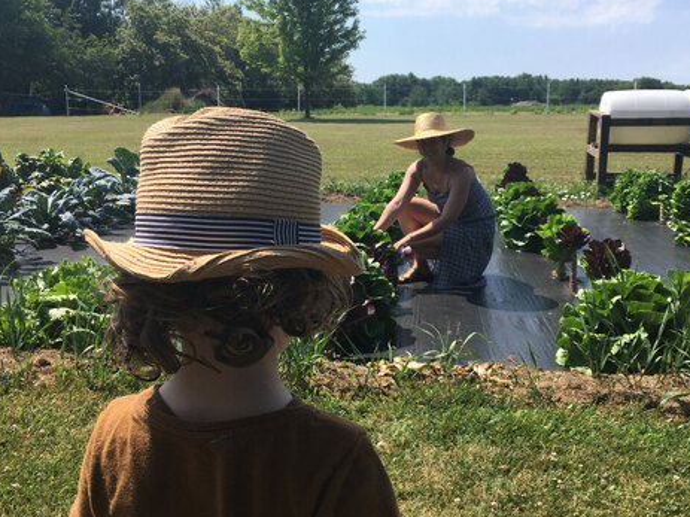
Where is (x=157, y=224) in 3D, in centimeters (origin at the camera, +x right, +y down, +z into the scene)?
(-32, -6, 127)

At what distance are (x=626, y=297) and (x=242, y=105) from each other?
4575 centimetres

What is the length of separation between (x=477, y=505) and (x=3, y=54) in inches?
2105

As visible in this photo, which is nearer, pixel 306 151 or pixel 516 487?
pixel 306 151

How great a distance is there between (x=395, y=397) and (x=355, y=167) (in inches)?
497

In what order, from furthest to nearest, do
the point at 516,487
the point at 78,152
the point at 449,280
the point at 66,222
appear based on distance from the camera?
the point at 78,152, the point at 66,222, the point at 449,280, the point at 516,487

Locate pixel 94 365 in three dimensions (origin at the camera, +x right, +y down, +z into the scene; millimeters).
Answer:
(-1246, 534, 3695)

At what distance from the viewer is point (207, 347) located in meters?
1.23

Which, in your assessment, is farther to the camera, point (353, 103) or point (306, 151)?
point (353, 103)

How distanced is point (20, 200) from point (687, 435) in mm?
6781

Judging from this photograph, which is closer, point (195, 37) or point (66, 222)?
point (66, 222)

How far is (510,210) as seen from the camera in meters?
7.13

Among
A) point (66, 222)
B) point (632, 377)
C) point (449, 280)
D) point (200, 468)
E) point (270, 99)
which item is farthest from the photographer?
point (270, 99)

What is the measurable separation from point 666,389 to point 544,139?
2413cm

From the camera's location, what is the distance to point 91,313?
3.86 meters

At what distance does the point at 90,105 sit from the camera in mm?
47421

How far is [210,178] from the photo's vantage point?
1.23 metres

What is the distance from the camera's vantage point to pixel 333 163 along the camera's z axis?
16.9 metres

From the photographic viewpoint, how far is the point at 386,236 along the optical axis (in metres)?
5.35

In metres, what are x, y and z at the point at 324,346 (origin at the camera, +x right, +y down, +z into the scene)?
(-0.11, 0.46, 3.83)

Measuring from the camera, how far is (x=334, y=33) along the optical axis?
48520 mm

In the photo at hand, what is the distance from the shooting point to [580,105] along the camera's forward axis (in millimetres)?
54054

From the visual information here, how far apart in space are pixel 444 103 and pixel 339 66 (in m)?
15.8
